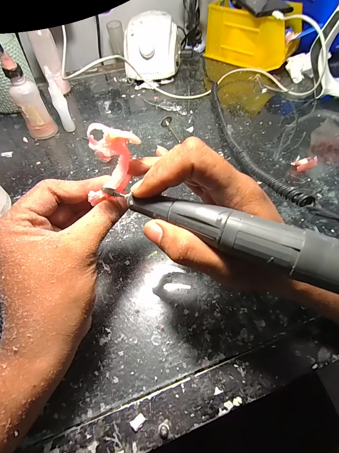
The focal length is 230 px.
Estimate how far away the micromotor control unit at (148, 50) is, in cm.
45.2
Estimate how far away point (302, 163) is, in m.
0.315
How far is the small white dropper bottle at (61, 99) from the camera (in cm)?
34.7
